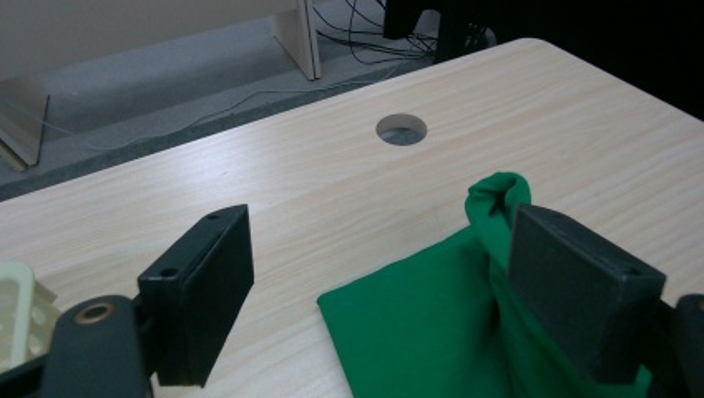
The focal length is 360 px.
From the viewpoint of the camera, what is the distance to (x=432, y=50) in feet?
5.89

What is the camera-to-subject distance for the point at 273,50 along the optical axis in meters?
1.92

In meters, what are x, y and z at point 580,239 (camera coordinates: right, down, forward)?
(0.048, 0.008, 0.075)

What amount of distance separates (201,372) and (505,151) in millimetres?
315

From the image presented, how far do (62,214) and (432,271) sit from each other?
12.11 inches

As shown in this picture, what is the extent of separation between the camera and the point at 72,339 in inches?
2.17

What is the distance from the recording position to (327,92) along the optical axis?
64.28 inches

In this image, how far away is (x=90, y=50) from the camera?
1224 millimetres

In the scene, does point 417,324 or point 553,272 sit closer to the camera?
point 553,272

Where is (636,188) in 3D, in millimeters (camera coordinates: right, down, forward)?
(232, -9, 291)

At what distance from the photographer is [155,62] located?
6.196 ft

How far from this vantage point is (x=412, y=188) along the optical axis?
30.2cm

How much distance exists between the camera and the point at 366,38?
1.91 metres

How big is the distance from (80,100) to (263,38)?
3.119 feet

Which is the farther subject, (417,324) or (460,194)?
(460,194)

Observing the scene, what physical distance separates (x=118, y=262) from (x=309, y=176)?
0.16m

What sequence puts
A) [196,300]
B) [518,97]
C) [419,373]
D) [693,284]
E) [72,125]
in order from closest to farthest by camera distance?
[196,300]
[419,373]
[693,284]
[518,97]
[72,125]

